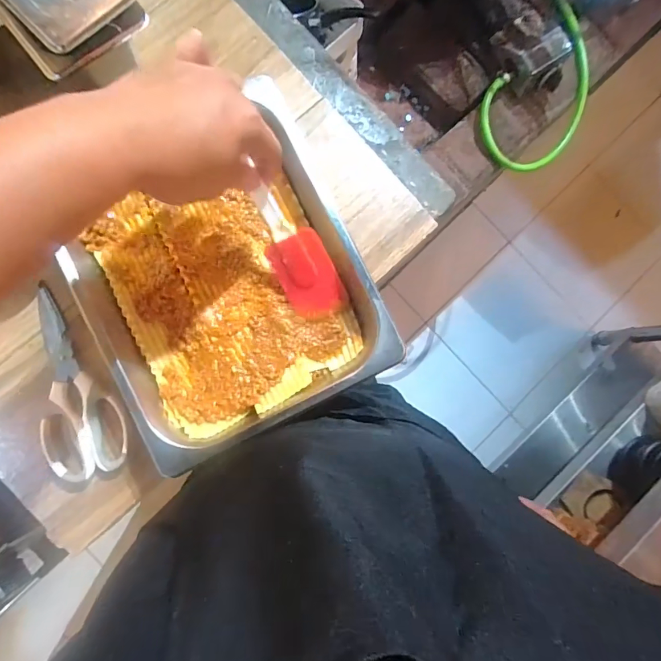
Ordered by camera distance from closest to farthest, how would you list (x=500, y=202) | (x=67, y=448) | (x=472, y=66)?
1. (x=67, y=448)
2. (x=472, y=66)
3. (x=500, y=202)

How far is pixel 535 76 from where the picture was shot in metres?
0.778

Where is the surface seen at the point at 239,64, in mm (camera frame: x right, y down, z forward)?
(-105, -306, 513)

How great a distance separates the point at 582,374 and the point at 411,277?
0.594 metres

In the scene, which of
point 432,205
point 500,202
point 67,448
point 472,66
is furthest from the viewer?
point 500,202

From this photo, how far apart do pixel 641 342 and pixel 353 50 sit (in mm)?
1136

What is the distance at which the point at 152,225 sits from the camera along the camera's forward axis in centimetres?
47.2

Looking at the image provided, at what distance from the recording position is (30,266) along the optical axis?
26.7 cm

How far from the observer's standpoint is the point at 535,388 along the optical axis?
55.36 inches

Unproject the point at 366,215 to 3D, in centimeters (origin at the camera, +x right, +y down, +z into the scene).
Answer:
(4.1, -13.3, 51.6)

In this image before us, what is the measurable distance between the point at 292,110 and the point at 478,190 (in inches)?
43.05

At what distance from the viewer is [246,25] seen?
51.7cm

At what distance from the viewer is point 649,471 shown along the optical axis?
0.874 m

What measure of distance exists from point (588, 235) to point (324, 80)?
140.5 centimetres

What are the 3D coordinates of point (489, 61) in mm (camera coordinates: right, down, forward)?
(283, -480, 797)

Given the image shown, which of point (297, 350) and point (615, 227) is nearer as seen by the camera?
point (297, 350)

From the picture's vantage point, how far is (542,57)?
0.763 meters

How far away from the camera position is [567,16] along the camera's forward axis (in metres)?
0.835

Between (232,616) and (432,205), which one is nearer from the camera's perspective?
(232,616)

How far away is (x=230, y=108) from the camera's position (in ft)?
1.072

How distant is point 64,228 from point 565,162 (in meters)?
1.645

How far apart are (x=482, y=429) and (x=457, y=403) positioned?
0.112 metres

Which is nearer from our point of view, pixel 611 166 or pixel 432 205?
pixel 432 205
